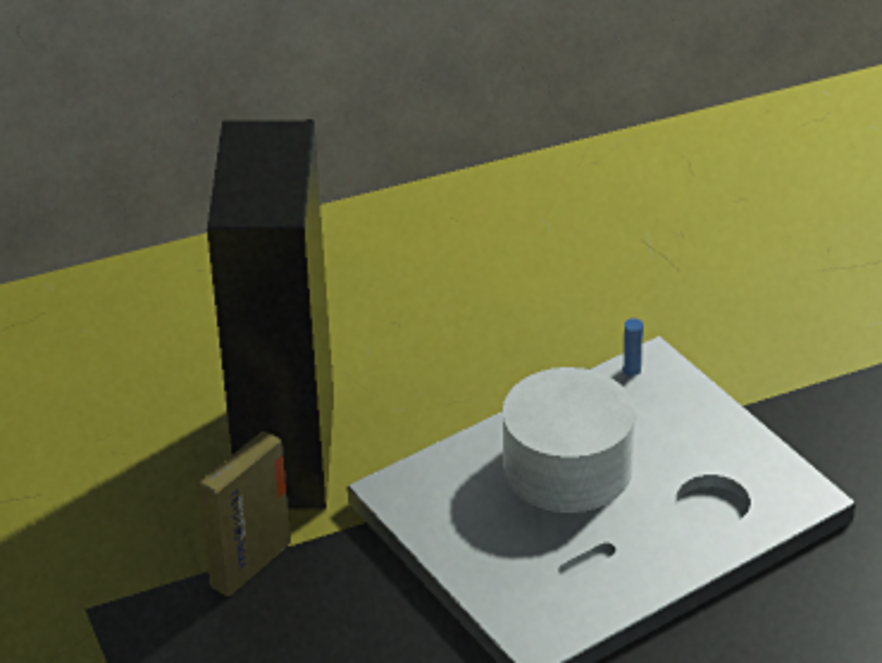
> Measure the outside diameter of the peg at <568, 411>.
5 cm
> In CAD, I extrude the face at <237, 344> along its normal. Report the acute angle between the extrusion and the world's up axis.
90 degrees
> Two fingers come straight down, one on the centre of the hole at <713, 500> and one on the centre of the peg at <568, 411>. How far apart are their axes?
6 cm
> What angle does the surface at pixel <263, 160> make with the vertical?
90 degrees
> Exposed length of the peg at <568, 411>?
3 cm
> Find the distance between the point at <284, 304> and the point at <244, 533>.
9 cm
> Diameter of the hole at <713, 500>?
3 cm
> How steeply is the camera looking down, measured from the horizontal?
40 degrees
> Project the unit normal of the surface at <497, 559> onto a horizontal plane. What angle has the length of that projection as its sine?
0 degrees
